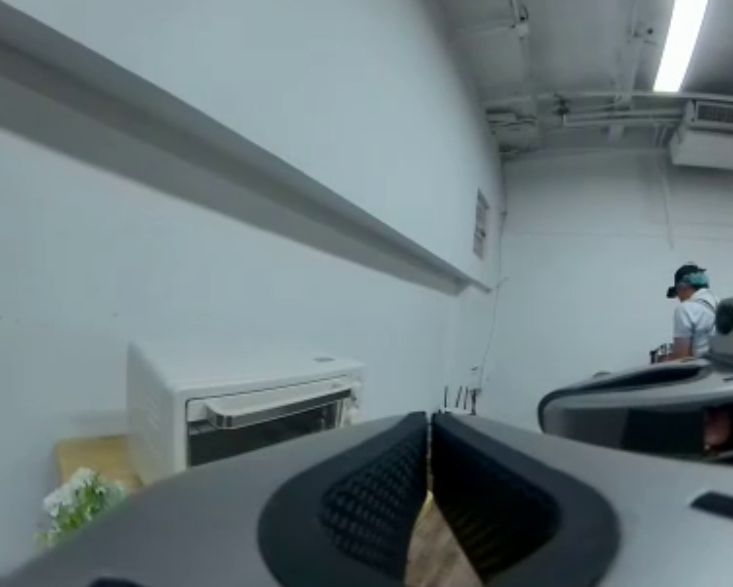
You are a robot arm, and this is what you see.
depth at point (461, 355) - 100.3 in
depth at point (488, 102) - 85.7 in
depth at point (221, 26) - 20.7 in
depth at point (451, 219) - 71.0 in
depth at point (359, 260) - 53.3 in
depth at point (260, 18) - 23.4 in
